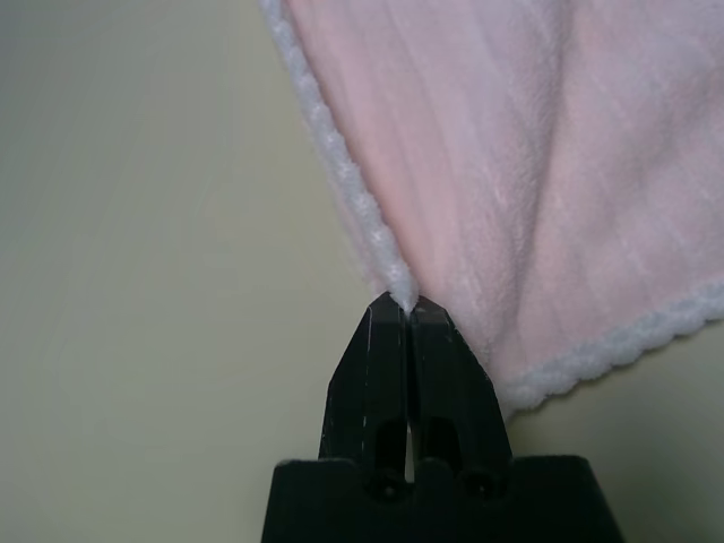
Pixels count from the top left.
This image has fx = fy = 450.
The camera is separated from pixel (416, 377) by 9.1 centimetres.
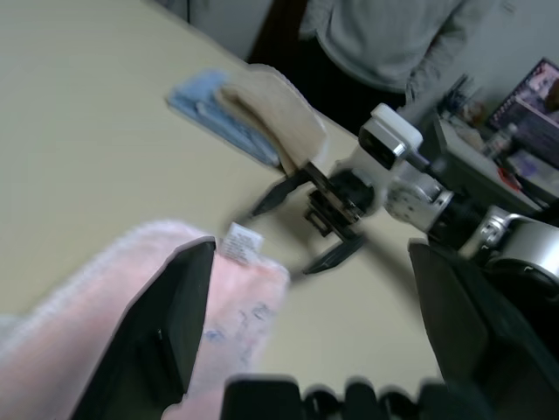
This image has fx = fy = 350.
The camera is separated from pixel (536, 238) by 31.9 centimetres.
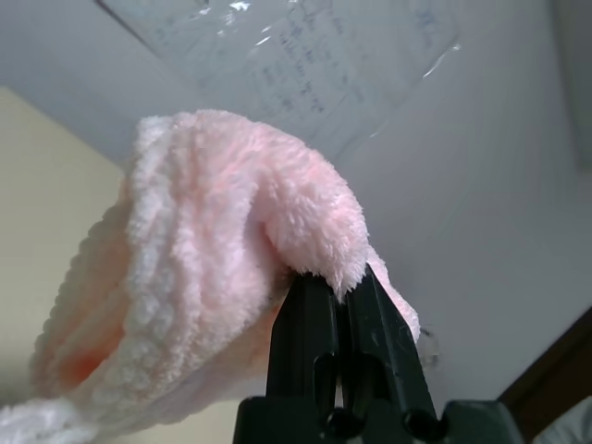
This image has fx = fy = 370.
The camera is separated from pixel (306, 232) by 9.8 centimetres.
